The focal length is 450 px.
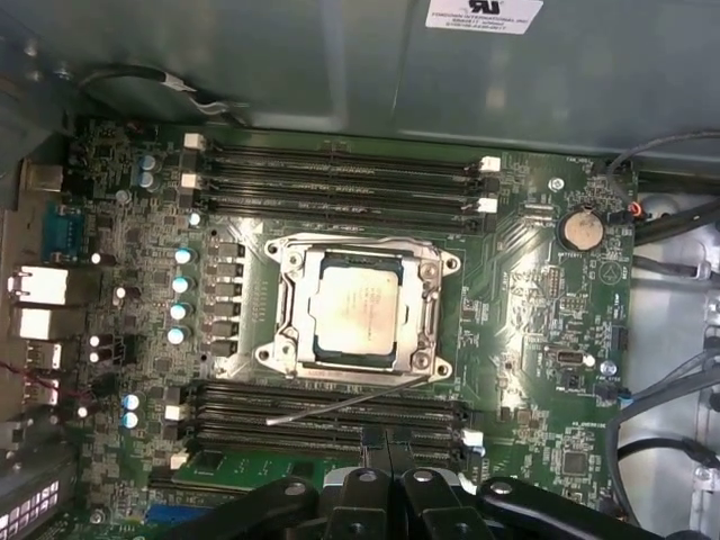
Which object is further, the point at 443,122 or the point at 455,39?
the point at 443,122

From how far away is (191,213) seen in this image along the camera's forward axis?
23.2cm

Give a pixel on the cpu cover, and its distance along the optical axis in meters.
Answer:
[295, 295], 0.230 meters

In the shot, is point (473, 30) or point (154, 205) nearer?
point (473, 30)

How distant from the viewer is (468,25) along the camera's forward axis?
13.2cm

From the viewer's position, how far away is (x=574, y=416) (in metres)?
0.234

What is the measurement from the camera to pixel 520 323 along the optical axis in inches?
9.22

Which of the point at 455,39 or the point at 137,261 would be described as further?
the point at 137,261

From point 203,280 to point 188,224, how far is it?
30mm

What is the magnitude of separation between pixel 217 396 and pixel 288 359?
0.042m

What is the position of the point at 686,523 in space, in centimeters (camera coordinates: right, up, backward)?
(18.5, -14.0, -24.8)

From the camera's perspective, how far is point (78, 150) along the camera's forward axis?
230 mm

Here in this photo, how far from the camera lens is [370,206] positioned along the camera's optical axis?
0.766 ft

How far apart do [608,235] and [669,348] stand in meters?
0.076

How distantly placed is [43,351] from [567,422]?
270 millimetres

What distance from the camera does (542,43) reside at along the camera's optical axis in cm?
13.8

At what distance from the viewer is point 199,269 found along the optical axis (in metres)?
0.235

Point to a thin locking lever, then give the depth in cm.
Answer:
[327,410], 23.2 cm

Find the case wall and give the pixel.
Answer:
(484, 12)

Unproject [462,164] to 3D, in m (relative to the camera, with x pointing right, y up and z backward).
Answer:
(0.054, 0.057, -0.230)
